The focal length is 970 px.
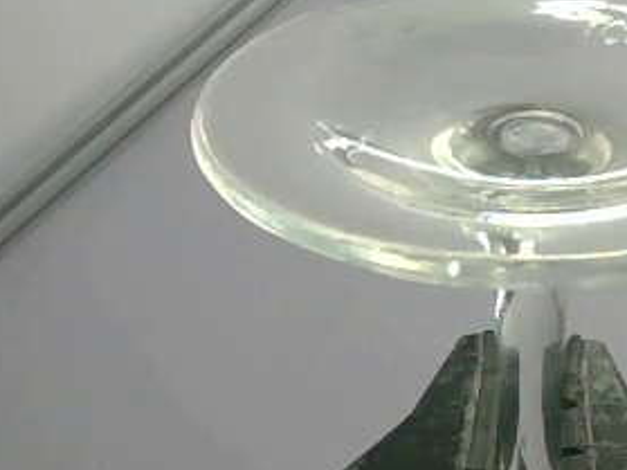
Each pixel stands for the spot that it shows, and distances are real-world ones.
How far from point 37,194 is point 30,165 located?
1.03 inches

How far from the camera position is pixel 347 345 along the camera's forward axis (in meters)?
0.842

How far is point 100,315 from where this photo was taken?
91.2 cm

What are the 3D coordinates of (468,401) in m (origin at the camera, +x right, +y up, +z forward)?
(0.019, -0.020, 0.116)

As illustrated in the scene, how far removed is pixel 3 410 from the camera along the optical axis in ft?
2.988

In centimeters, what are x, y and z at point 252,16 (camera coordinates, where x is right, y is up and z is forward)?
(-4.9, 19.8, 92.1)

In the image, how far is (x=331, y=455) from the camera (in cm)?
81.9

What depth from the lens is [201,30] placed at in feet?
3.041

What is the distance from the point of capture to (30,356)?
3.015ft

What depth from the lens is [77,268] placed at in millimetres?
930

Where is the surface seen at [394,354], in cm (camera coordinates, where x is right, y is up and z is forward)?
(7.1, -10.1, 82.9)

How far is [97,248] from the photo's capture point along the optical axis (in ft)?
3.053

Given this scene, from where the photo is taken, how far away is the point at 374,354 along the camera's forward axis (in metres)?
0.833
